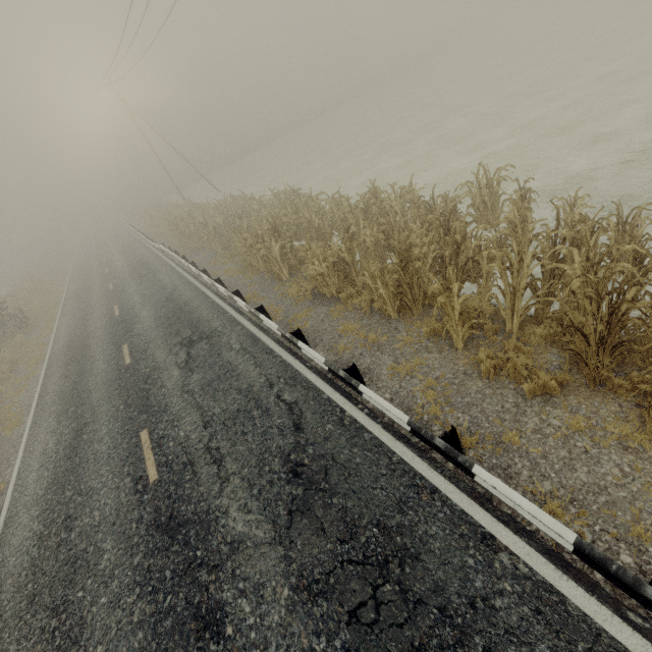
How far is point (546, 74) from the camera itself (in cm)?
2141

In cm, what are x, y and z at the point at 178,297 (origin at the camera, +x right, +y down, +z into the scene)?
(-636, -121, 1409)

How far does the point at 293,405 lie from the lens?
655 cm

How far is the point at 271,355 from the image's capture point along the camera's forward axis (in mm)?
8242

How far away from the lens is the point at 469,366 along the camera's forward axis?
5871mm

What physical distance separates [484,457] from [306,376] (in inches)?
148

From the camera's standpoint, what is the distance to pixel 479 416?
5102 mm

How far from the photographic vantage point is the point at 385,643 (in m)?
3.40

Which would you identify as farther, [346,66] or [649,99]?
[346,66]

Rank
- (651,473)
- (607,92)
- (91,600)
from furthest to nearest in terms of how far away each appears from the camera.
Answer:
(607,92)
(91,600)
(651,473)

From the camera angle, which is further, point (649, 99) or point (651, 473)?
point (649, 99)

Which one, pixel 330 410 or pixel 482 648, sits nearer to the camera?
pixel 482 648

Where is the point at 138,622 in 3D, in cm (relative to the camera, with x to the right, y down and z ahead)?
(-260, 410, 450)

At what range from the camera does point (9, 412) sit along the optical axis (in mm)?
12414

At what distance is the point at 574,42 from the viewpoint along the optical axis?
24672 mm

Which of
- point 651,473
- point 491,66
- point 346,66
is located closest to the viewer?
point 651,473

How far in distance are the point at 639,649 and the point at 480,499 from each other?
1636 mm

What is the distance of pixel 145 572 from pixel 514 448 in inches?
229

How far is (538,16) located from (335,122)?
30.5 meters

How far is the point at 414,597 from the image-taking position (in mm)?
3600

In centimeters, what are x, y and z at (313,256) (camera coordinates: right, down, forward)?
(-37, -201, 940)
